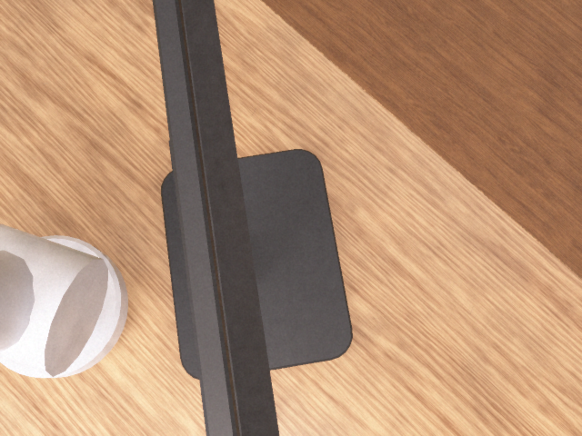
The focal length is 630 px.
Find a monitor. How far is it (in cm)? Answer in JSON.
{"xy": [276, 234], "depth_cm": 63.7}
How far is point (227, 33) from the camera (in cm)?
70.5
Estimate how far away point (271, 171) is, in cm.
65.4
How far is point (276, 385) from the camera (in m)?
0.610
